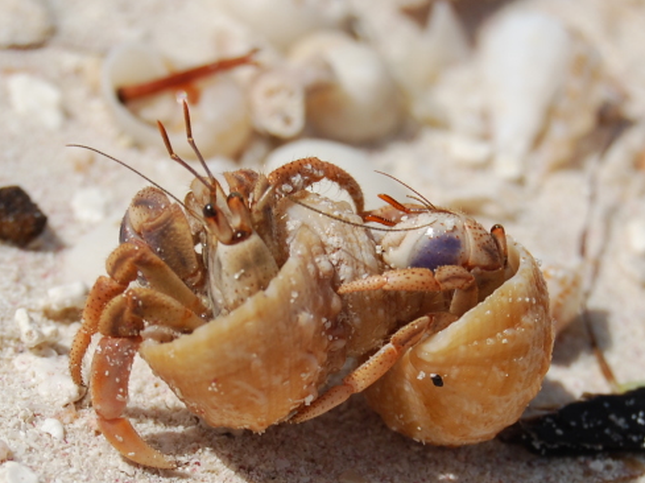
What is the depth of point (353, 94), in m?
0.492
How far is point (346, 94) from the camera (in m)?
0.492
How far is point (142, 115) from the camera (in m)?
0.488
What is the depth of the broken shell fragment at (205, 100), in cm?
49.7
